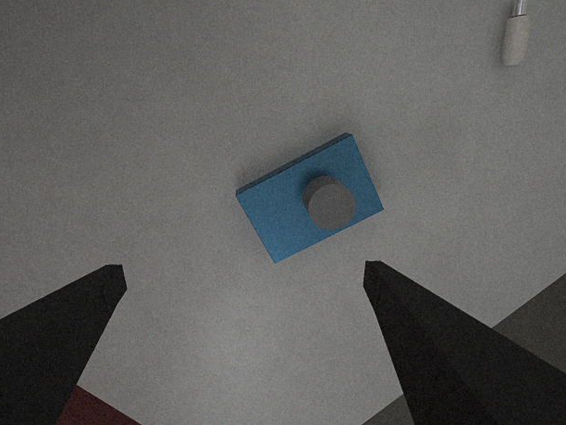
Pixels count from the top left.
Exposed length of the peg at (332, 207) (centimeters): 3cm
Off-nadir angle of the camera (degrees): 19°
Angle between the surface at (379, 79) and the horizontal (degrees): 0°
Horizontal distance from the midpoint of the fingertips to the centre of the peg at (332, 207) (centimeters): 7cm
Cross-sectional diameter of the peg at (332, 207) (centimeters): 4cm
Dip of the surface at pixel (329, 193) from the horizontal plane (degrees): 0°
